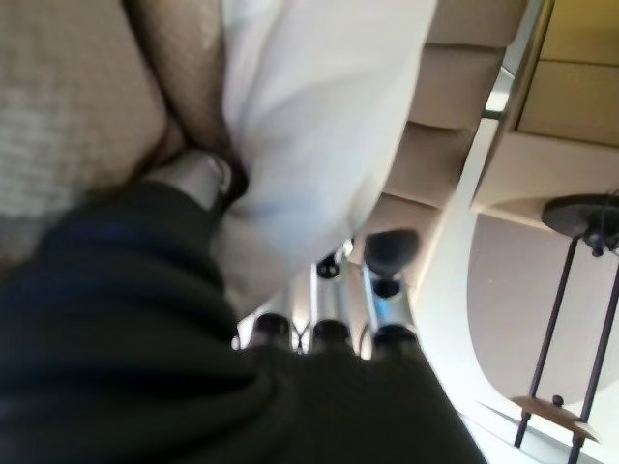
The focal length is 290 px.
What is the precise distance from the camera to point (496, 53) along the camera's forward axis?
0.490m

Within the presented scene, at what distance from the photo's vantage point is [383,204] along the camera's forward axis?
2.281 ft

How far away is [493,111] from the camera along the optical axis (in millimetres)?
605

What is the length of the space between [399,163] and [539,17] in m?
0.323

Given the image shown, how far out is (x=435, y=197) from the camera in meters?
0.652

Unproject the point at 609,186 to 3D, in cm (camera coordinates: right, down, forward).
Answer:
(55.8, -8.7, 47.0)

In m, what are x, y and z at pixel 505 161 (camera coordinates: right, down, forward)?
(0.406, -0.136, 0.518)

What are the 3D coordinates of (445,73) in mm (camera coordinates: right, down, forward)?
(317, -317, 554)

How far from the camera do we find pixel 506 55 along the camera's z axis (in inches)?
20.09

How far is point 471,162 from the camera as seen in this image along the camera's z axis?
757 mm

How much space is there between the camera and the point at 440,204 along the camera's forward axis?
65.6 cm

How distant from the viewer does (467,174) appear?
2.551 ft

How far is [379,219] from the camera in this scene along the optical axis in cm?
70.1
